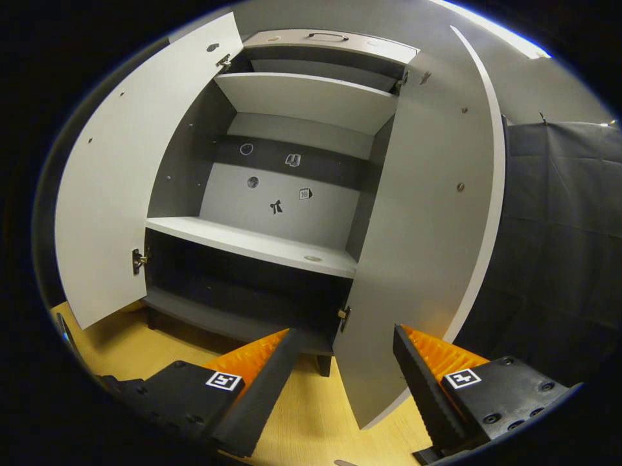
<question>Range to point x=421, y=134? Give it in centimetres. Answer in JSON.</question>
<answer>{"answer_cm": 22.5}</answer>
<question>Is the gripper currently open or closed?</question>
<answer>The gripper is open.</answer>
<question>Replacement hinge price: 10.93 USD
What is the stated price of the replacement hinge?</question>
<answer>10.93 USD</answer>
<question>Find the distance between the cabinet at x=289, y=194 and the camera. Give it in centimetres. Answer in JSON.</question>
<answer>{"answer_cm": 60.0}</answer>
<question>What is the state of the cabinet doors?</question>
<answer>Both cabinet doors are open.</answer>
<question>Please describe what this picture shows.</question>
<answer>A fisheye view shows a white and dark grey cabinet with shelves on a light wood-toned surface, with the black and orange fingers of a gripper in the foreground.</answer>
